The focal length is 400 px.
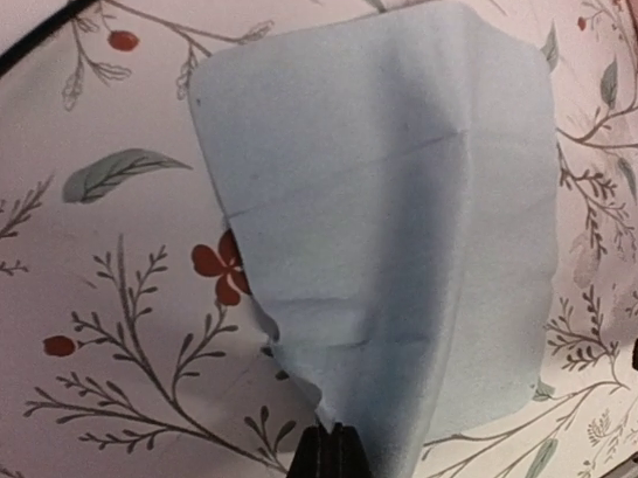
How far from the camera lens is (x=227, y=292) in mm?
96

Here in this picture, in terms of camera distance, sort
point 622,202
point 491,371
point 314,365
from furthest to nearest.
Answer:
1. point 622,202
2. point 491,371
3. point 314,365

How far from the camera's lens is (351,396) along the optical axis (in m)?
0.106

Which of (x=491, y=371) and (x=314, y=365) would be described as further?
(x=491, y=371)

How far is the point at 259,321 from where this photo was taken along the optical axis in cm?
9.9

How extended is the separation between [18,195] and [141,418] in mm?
65

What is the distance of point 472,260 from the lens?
0.378 ft

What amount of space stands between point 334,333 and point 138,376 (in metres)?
0.053

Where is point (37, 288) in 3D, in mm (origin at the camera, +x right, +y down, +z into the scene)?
(-69, 12, 81)

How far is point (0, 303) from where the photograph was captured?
0.078 m

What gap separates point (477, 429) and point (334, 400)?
0.203ft

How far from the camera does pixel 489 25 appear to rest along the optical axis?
11.4cm

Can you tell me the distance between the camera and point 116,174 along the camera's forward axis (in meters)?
0.086

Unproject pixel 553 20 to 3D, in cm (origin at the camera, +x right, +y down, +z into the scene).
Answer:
(9.3, -8.8, 12.4)

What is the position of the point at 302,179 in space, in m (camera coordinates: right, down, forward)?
(-0.004, -0.015, 0.097)

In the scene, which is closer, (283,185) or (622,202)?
(283,185)

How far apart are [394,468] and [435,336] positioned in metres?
0.046

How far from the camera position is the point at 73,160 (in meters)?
0.082

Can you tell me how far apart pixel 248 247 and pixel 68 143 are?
2.05 inches

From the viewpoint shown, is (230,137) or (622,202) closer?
(230,137)

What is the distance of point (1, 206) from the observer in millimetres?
77

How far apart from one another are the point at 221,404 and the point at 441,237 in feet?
0.245

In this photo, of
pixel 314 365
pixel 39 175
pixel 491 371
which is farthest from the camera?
pixel 491 371
